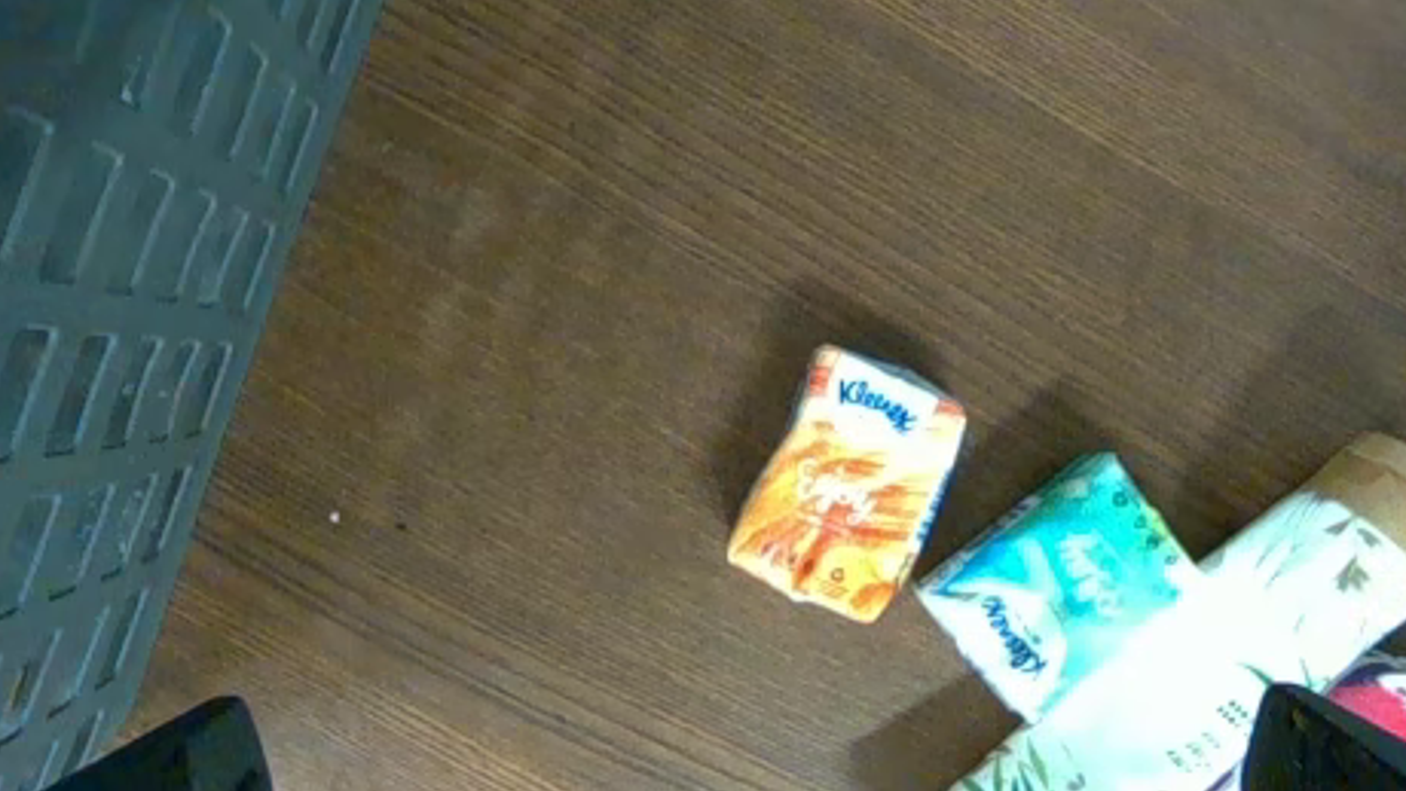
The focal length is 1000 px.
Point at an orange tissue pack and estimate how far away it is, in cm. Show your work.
Position in the image: (839, 511)
Edge pixels: (799, 597), (905, 371)
Size in pixels = √((905 − 799)² + (597 − 371)²) = 250 px
True size ≈ 7.9 cm
Distance = focal length × true size / size in pixels = 1000 × 7.9 / 250 = 31.6 cm
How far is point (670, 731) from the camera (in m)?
0.332
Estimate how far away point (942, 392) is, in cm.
34.1
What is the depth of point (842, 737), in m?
0.335
